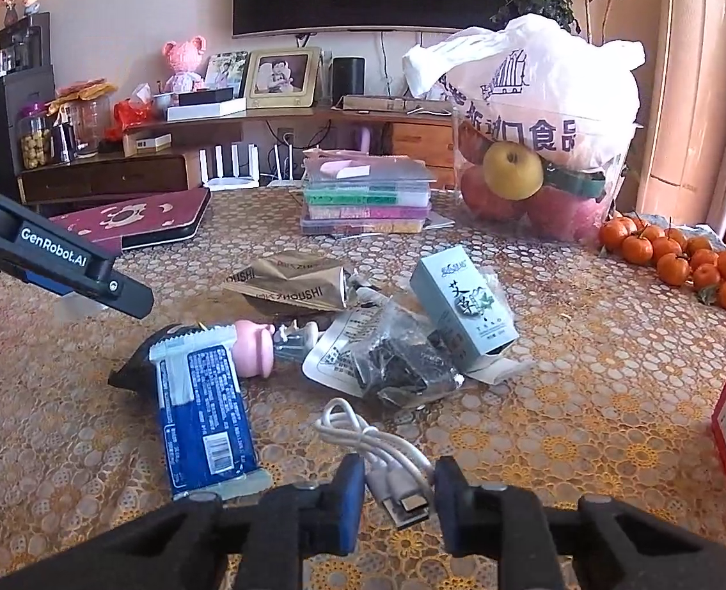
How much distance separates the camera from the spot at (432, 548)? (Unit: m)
0.18 m
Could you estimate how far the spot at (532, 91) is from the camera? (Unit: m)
0.41 m
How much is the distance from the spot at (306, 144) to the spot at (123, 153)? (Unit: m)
0.86 m
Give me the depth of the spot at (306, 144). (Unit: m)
1.89 m
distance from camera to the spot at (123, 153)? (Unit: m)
1.92 m
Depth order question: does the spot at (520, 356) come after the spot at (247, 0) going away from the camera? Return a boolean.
false
